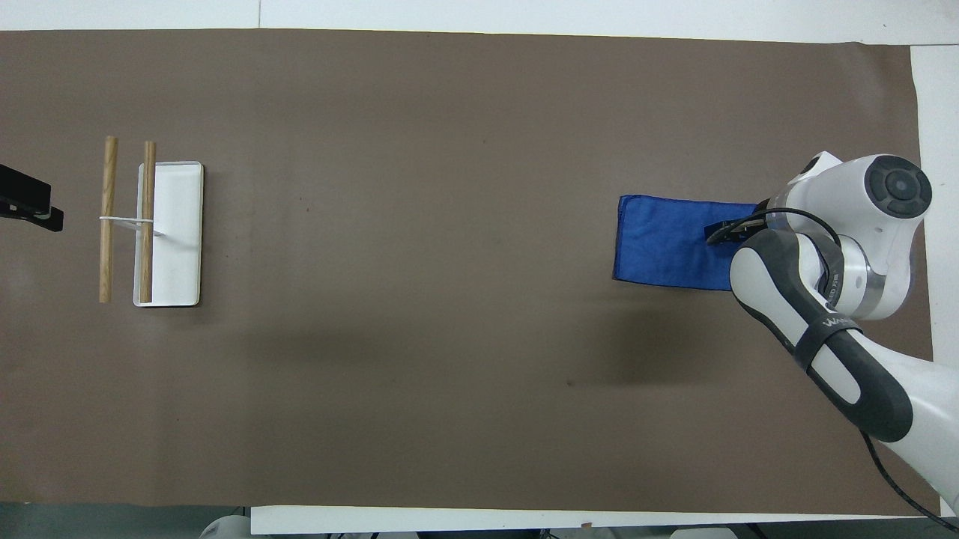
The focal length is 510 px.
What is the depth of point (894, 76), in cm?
87.8
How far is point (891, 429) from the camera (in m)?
0.42
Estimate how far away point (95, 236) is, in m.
0.84
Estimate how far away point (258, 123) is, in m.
0.87
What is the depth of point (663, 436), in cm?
83.3
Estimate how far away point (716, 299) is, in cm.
84.7
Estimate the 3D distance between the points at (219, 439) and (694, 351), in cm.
78.4
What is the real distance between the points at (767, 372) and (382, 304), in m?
0.65
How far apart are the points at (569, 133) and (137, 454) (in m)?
0.88
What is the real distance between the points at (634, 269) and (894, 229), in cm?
36.8
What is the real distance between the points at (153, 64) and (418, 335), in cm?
65.5
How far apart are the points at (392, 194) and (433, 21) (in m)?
0.31
